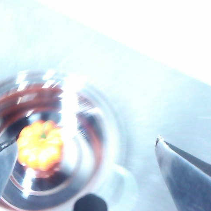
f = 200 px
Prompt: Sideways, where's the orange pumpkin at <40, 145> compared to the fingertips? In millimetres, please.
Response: left 70 millimetres

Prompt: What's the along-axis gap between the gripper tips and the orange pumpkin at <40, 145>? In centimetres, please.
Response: 14.5 centimetres

